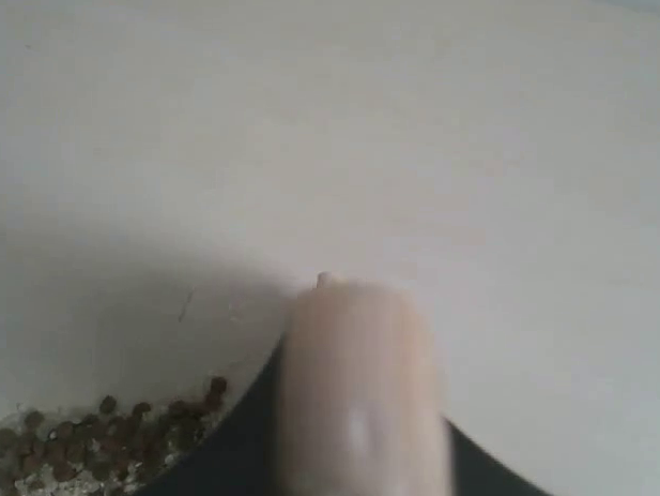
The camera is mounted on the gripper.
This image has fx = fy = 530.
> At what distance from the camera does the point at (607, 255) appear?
0.305 meters
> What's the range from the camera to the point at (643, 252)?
0.307 meters
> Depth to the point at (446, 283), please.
0.293 meters
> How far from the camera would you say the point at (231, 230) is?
0.295 meters
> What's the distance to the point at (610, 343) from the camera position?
0.288 meters
